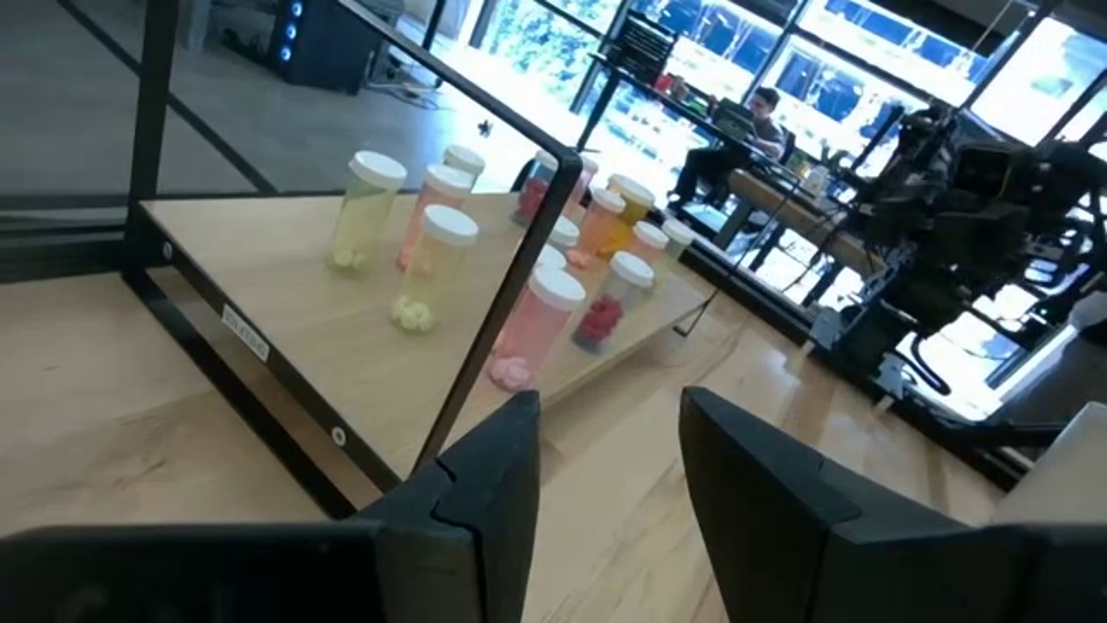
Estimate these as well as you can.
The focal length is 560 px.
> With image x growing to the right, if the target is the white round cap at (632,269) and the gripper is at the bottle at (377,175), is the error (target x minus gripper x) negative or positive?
positive
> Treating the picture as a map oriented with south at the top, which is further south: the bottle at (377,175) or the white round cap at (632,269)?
the bottle
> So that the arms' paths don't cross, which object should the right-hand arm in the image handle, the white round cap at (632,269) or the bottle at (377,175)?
the white round cap
